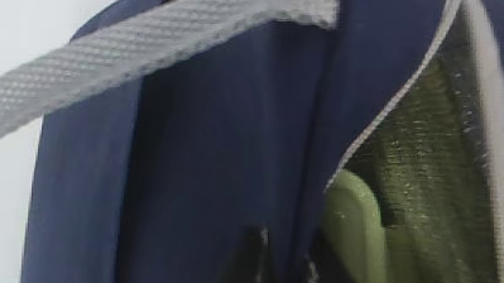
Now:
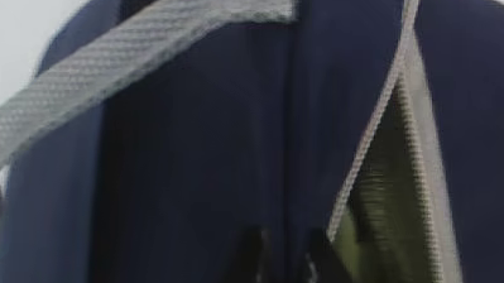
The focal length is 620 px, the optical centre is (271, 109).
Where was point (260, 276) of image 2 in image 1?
on the gripper
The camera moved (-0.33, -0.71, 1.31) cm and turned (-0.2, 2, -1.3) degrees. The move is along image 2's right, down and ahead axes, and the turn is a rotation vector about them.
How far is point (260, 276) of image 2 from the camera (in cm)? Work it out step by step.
Match in image 1: it moves with the camera, so can't triangulate
Estimated depth ≈ 9.6 cm
